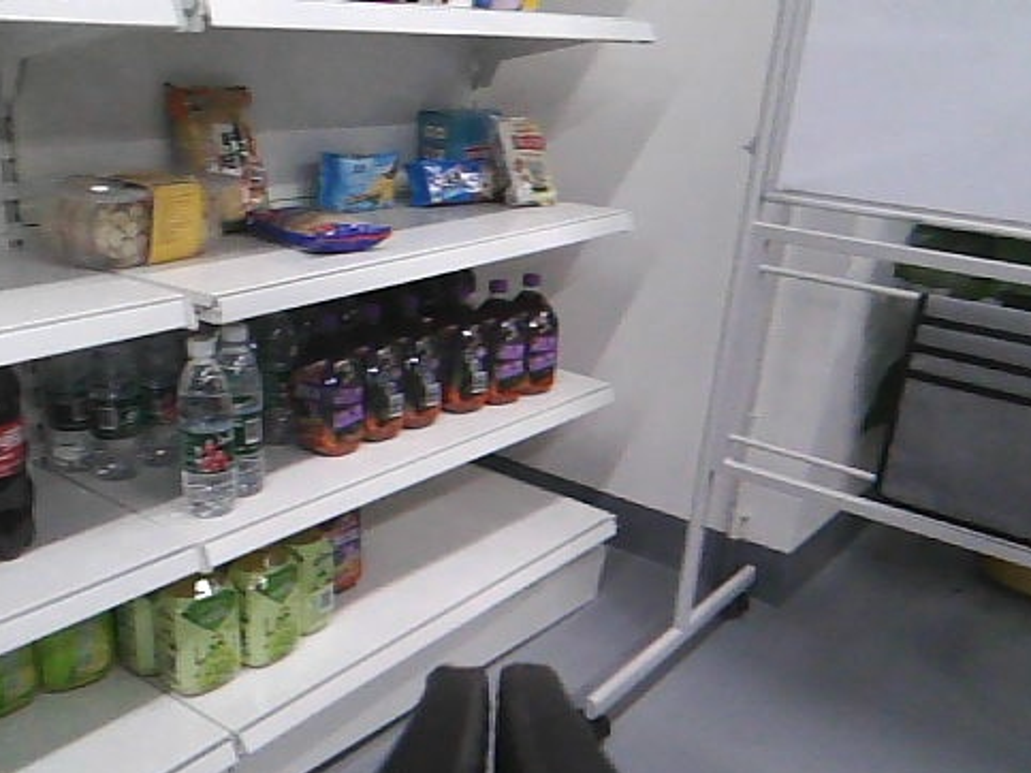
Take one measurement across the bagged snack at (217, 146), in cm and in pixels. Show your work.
Actual size ~ 19.3 cm
Edges: (206, 87), (233, 228)
Size in pixels = sqrt((233 - 206)**2 + (228 - 87)**2) = 144 px
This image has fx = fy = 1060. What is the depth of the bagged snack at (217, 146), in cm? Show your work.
Distance = focal length * actual size / size in pixels = 1060 * 19.3 / 144 = 142.1 cm
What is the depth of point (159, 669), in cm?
138.8
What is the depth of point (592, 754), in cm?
9.5
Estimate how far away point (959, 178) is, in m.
1.309
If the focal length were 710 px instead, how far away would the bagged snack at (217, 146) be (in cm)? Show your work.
Distance = focal length * actual size / size in pixels = 710 * 19.3 / 144 = 95.2 cm
